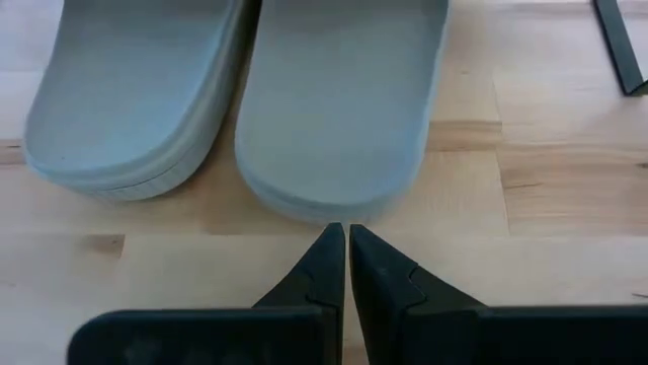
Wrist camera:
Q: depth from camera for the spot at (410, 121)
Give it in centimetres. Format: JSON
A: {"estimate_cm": 12.5}
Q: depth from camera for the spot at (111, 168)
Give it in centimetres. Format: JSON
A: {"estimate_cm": 13.0}
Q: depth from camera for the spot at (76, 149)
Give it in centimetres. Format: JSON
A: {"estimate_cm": 13.3}
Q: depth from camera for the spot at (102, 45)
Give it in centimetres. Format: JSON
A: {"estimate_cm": 15.2}
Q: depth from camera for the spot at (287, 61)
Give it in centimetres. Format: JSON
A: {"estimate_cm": 13.9}
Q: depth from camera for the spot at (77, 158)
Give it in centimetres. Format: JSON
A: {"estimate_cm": 13.2}
